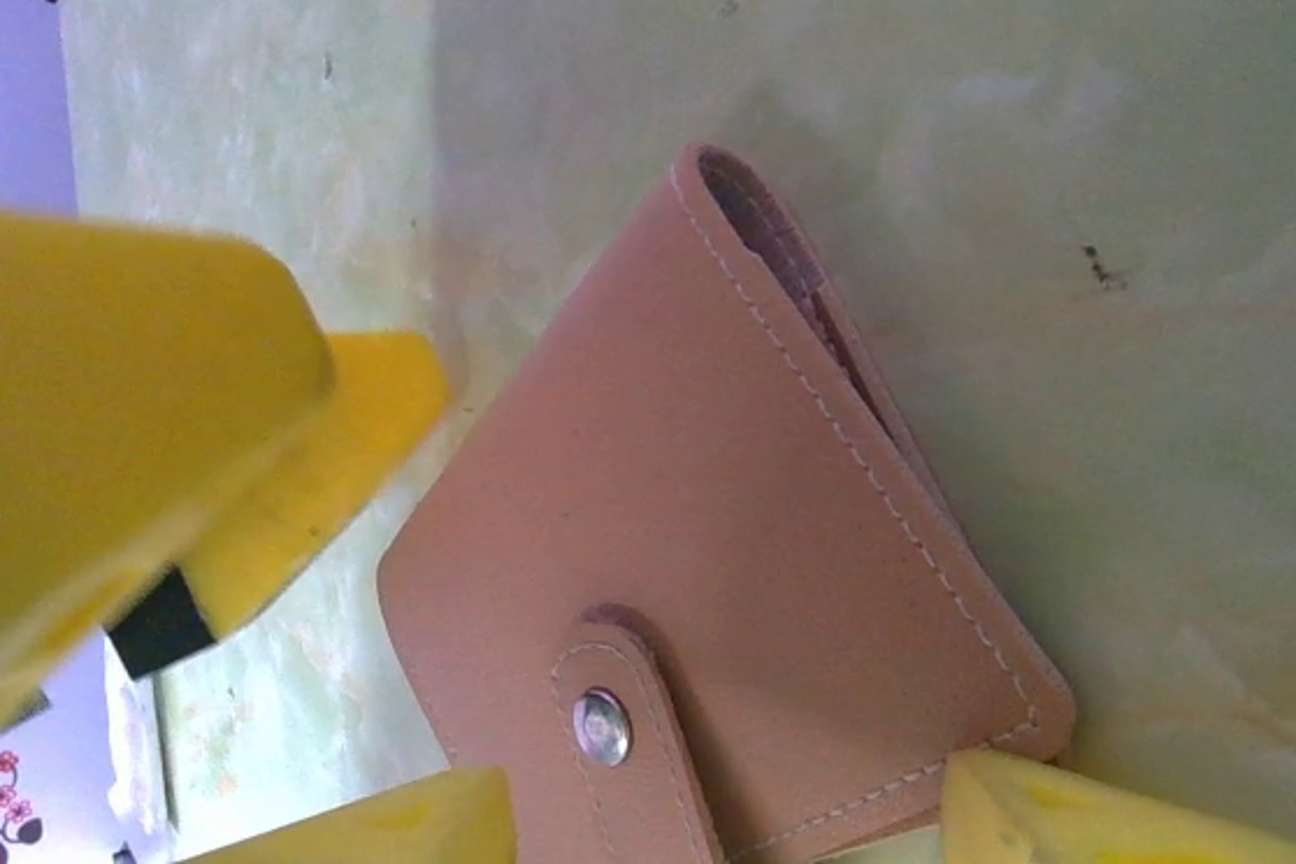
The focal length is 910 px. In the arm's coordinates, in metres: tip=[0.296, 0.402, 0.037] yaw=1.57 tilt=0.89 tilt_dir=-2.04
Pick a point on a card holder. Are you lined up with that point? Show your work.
Card holder: pixel (704, 609)
Spot straight below the gripper: (795, 771)
Gap right in the image ≈ -0.011 m
Gap up in the image ≈ 0.016 m
Image right, in the arm's axes = (cos(yaw), sin(yaw)) = (cos(1.57), sin(1.57)) = (0.001, 1.000)
Image up, in the arm's axes = (-sin(yaw), cos(yaw)) = (-1.000, 0.001)
Move = gap right × image right + gap up × image up = -0.011 × (0.001, 1.000) + 0.016 × (-1.000, 0.001) = (-0.016, -0.011) m
Target = tip + move = (0.296, 0.402) + (-0.016, -0.011) = (0.280, 0.391) m
Distance to move = √((-0.016)² + (-0.011)²) = 0.019 m
Lined up (within 0.02 m)? 0.019 < 0.02, so yes
